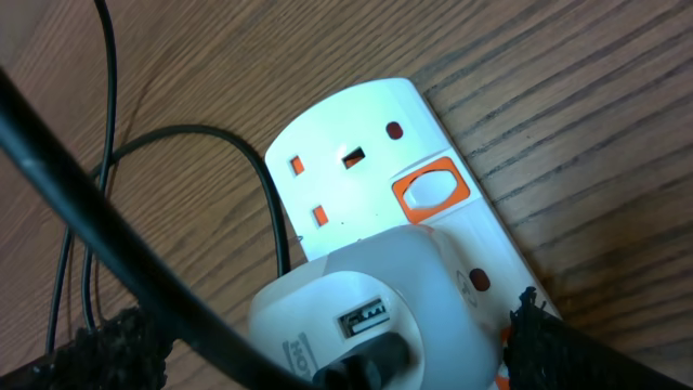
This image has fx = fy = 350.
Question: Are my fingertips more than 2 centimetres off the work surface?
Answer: yes

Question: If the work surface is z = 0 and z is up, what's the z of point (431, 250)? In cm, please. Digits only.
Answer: 5.3

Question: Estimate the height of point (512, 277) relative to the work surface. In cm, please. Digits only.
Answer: 2.2

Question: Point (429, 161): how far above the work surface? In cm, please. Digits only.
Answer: 2.2

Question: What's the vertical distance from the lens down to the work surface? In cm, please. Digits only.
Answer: 13.9

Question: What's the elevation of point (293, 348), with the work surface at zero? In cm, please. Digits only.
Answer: 6.0

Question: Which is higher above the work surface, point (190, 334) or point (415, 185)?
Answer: point (190, 334)

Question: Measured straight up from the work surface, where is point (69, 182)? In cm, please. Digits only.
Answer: 12.0

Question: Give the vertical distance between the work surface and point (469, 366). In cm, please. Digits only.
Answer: 5.5

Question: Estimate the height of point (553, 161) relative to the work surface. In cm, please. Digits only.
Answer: 0.0

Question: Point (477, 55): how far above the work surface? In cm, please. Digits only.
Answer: 0.0

